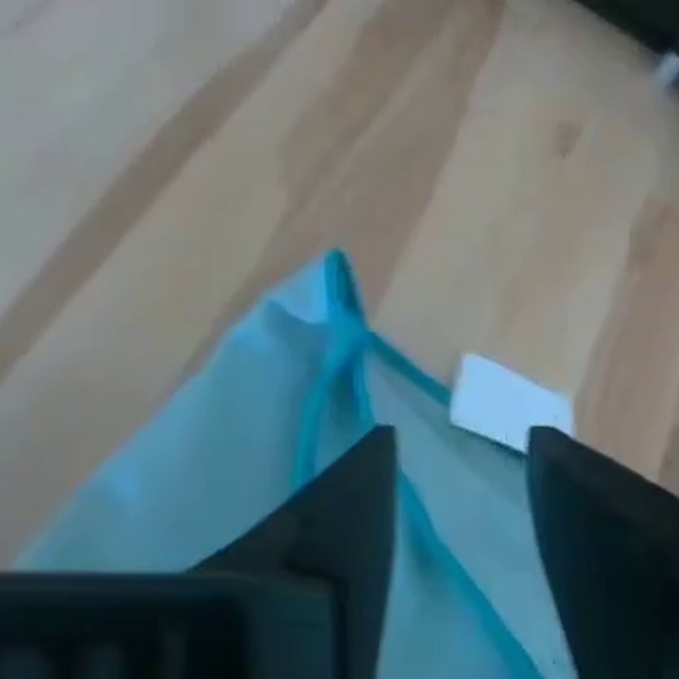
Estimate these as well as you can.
| lateral gap from the jaws to the white tag located at (504, 404) | Right by 2.7 centimeters. |
| jaw tips to the white tag located at (504, 404) forward along the approach axis | 11.6 centimeters. |
